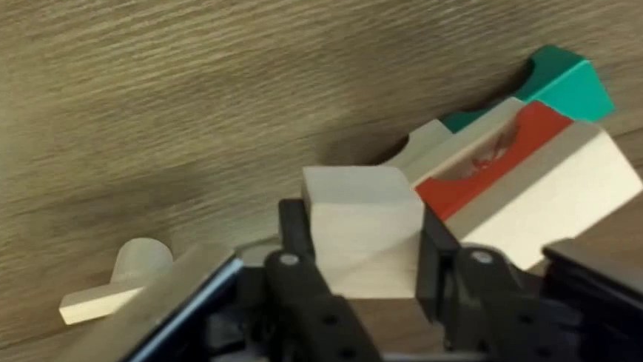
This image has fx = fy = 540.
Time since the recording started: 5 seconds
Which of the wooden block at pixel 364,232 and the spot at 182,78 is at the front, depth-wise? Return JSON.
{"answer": "wooden block at pixel 364,232"}
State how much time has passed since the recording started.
5 seconds have passed.
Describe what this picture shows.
A black gripper holds a pale block above a wood-grain surface, with red, green and pale blocks to the right and a pale piece with a rounded end at the lower left.
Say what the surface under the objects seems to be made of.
It seems to be made of wood or a wood-look material.
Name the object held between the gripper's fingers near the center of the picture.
It is a pale, box-shaped block.
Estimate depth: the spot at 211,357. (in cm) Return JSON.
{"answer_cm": 11.7}
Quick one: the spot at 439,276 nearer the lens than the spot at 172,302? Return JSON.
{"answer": false}
